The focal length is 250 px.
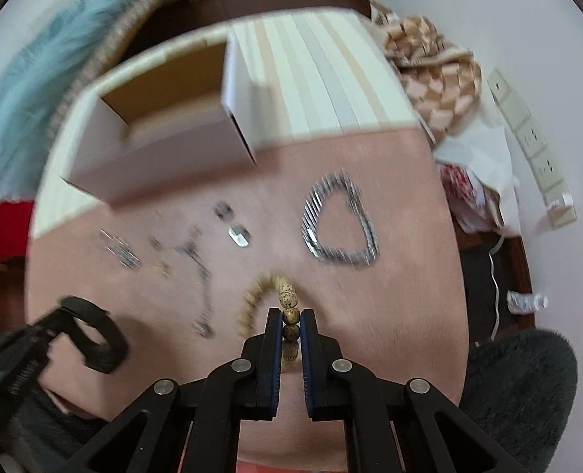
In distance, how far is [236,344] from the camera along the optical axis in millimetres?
180

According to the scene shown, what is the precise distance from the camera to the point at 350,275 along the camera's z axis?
184mm

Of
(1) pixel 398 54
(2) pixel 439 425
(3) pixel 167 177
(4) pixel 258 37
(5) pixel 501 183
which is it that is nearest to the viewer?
(2) pixel 439 425

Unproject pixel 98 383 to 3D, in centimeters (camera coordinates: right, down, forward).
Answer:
(-21.5, 15.8, 18.0)

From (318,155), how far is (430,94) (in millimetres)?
549

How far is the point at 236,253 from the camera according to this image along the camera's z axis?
19.9cm

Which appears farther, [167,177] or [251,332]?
[167,177]

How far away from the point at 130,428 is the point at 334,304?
0.158 metres

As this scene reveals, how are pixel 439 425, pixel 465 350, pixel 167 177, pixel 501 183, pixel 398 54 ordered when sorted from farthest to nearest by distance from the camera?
pixel 398 54
pixel 501 183
pixel 167 177
pixel 465 350
pixel 439 425

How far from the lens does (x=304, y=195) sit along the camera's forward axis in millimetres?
205

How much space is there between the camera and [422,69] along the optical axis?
52.8 centimetres

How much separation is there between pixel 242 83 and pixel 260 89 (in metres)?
0.054

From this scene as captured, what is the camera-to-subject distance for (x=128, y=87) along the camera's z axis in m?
0.207

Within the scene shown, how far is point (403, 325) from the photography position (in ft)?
0.556

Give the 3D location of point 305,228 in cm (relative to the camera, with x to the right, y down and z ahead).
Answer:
(1.1, -0.6, 19.8)

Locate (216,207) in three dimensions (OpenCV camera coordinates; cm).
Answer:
(-6.4, -2.5, 21.2)

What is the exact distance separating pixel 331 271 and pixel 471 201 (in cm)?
49.7

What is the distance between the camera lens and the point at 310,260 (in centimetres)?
19.1

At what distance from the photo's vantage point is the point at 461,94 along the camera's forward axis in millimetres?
453

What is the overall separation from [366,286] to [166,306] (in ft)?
0.550

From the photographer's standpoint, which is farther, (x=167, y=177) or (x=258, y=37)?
(x=258, y=37)

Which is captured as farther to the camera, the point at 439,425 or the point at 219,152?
the point at 219,152

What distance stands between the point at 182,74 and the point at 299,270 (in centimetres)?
24.1
